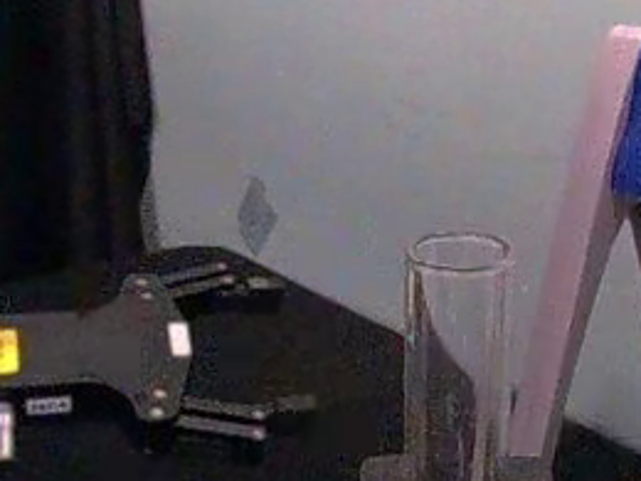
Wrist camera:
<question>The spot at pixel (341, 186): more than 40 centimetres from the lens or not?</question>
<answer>Yep.</answer>
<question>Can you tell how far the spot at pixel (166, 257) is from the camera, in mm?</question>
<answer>975 millimetres.</answer>
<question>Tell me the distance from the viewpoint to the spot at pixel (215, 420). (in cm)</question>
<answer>41.8 centimetres.</answer>
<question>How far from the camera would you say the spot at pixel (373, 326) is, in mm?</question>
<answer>794 millimetres.</answer>
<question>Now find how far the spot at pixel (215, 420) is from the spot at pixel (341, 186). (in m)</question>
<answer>0.414 metres.</answer>
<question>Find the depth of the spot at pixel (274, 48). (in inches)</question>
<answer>33.2 inches.</answer>
